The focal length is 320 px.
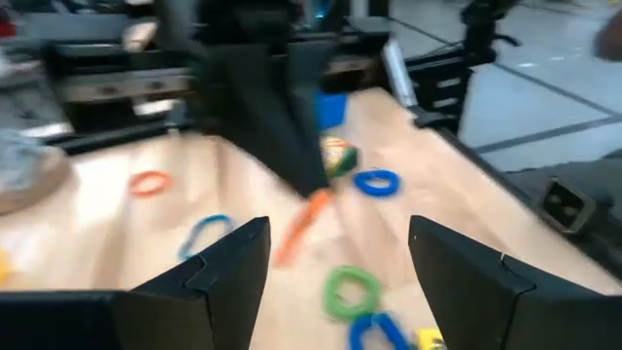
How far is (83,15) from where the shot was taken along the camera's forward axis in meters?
0.121

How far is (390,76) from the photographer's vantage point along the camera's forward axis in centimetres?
61.6

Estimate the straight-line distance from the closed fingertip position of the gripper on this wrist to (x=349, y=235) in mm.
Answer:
237

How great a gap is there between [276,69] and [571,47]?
3.703 meters

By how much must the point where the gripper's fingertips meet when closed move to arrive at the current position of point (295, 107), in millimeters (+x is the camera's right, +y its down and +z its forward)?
(-18, -52, 40)

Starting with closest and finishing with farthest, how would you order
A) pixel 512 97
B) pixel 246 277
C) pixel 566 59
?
pixel 246 277
pixel 512 97
pixel 566 59

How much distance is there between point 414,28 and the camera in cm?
354.6

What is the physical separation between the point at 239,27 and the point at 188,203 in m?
0.316

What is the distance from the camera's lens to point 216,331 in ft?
0.206

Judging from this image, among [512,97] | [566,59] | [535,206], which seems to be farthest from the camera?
[566,59]

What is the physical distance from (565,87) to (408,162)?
2.563 metres

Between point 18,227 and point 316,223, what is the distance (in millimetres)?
406

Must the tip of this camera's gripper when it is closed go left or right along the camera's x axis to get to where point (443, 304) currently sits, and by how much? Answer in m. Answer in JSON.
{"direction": "right", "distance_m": 0.025}

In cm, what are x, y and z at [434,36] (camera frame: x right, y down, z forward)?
(125.8, -146.4, 323.9)

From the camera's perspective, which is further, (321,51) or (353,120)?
(353,120)

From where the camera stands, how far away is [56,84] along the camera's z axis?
0.394ft

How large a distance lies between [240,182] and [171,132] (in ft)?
0.767

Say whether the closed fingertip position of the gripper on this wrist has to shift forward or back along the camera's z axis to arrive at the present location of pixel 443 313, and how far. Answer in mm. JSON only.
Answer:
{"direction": "back", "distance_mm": 25}

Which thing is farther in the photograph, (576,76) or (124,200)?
(576,76)

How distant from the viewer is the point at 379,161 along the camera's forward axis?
1.441 ft

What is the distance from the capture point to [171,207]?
0.417 m

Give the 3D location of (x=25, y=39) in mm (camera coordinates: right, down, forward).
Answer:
(-96, -46, 105)

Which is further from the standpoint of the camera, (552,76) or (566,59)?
(566,59)

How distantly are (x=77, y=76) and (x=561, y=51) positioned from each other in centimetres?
367.0

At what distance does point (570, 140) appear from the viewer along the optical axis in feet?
5.752

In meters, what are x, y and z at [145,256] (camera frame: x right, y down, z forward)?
(-0.190, 0.089, 0.353)

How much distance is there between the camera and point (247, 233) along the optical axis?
90mm
